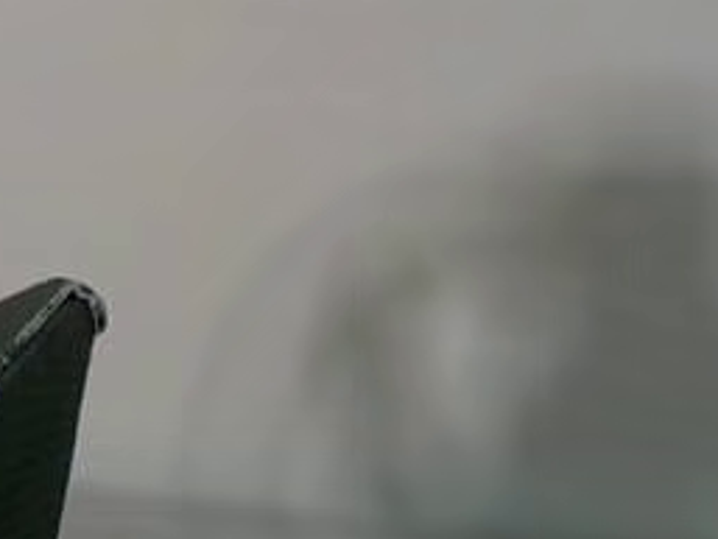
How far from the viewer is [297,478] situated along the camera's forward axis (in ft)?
0.922

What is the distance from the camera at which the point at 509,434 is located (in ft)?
0.877

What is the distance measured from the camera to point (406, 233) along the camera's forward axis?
0.278 metres

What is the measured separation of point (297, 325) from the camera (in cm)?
28.3

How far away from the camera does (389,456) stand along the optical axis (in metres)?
0.275

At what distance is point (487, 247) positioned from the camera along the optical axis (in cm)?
27.2

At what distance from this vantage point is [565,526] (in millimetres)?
264

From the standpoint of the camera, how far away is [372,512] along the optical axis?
277 millimetres

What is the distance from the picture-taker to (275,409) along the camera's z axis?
0.928 feet
